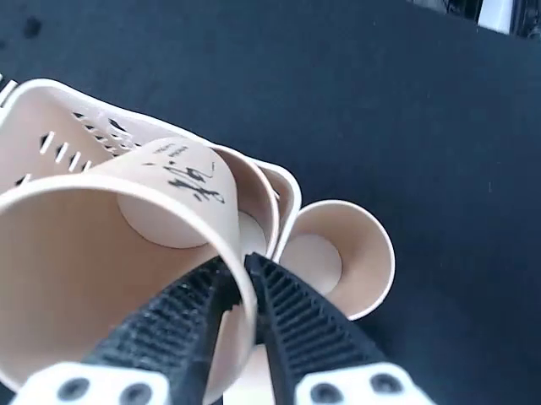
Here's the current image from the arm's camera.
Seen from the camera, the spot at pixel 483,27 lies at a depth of 15 in.
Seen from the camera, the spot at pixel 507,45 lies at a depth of 14 in.
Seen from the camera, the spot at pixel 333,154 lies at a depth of 13 in.
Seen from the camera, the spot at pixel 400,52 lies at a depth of 14 in.
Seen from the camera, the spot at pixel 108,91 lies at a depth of 13 in.
